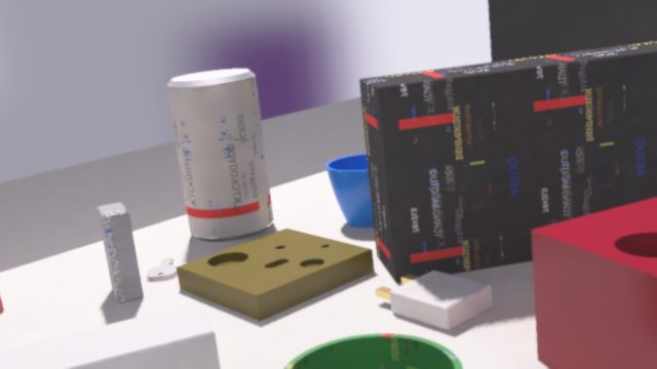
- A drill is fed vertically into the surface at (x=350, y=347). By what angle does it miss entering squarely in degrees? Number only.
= 89
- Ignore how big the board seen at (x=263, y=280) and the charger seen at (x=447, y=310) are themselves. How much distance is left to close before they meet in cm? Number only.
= 3.7
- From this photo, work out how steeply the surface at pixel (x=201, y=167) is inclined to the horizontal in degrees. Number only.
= 90
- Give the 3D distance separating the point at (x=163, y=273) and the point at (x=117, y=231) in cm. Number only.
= 5.9
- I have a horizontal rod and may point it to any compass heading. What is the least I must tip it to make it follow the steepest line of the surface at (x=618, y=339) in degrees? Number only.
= 90
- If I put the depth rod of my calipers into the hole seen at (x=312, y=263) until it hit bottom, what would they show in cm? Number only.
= 0.3
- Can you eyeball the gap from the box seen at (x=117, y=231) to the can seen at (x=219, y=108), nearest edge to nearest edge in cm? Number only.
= 8.0
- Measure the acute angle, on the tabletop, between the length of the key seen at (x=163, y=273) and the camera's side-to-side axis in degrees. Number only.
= 88
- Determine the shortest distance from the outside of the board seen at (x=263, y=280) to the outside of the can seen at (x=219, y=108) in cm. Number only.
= 4.3
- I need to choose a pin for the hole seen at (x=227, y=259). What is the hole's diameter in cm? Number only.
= 2.6
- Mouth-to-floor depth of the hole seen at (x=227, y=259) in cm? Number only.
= 0.6
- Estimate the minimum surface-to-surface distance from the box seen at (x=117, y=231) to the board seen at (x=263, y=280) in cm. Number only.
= 2.3
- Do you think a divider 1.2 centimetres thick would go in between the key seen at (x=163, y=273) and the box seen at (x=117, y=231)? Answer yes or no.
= No.
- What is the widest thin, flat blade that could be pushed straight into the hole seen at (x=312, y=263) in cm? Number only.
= 1.5
